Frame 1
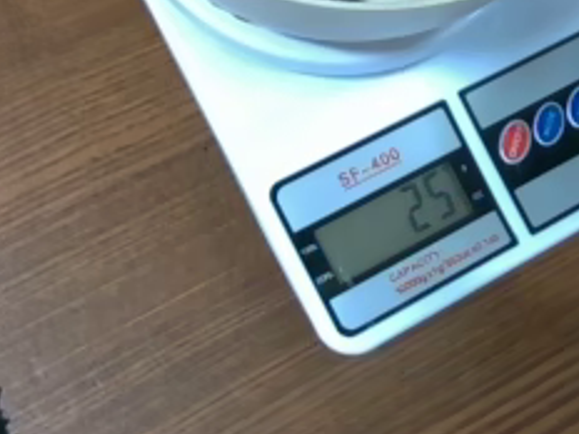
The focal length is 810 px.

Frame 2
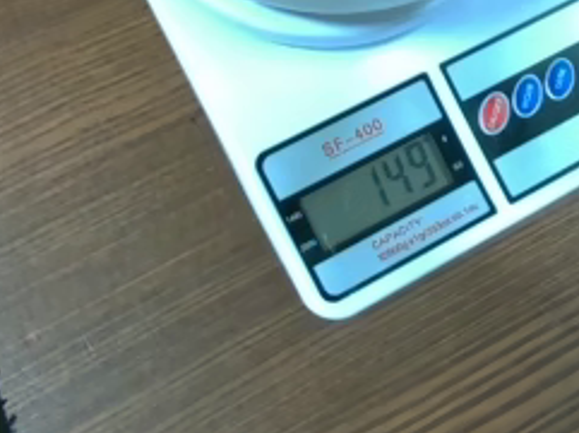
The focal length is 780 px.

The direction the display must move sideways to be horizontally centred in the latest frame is left.
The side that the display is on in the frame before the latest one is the right.
